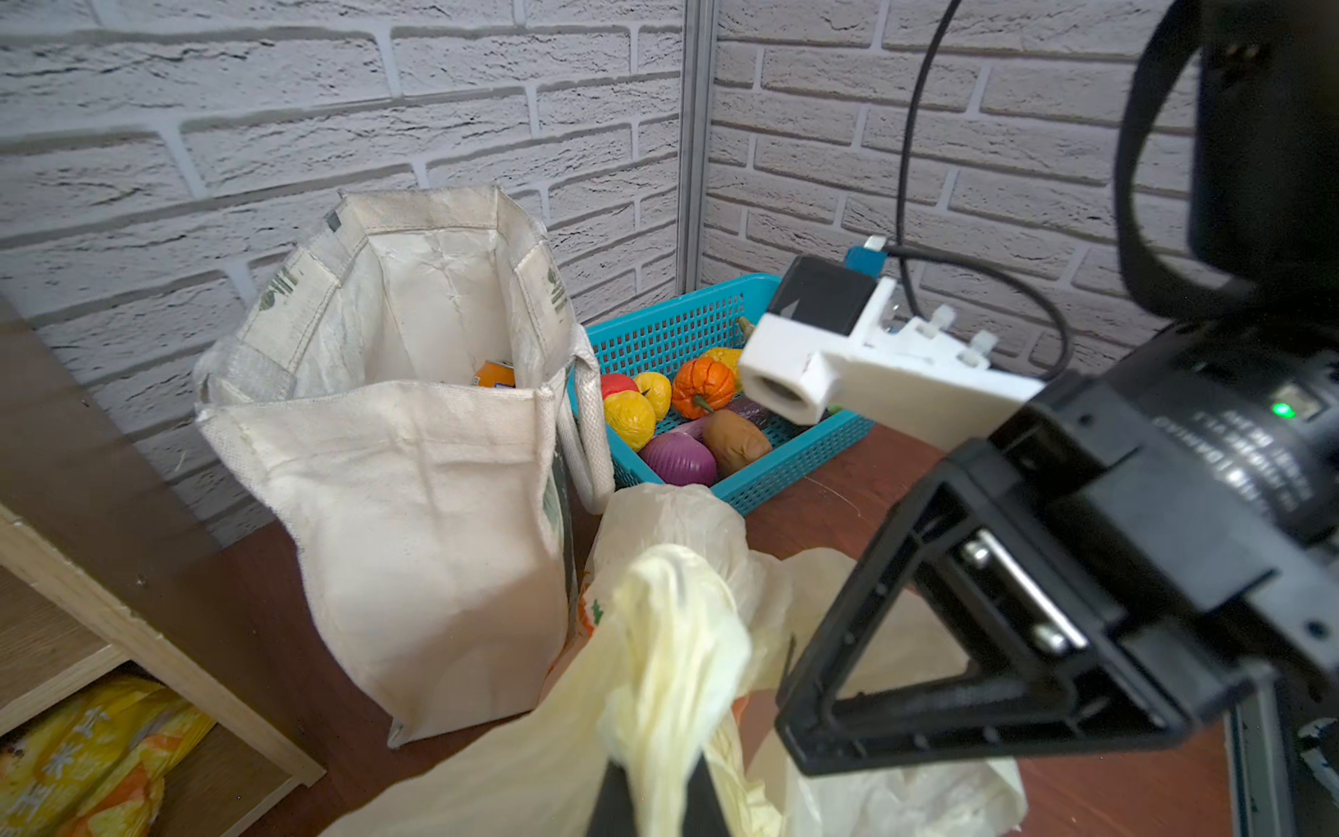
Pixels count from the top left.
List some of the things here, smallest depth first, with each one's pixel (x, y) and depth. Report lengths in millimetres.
wooden shelf: [224, 785], 290 mm
yellow toy lemon: [632, 416], 442 mm
purple toy onion: [676, 457], 446 mm
yellow snack package: [492, 374], 450 mm
brown toy potato: [735, 443], 456 mm
yellow toy lemon: [656, 387], 535 mm
orange toy pumpkin: [704, 385], 535 mm

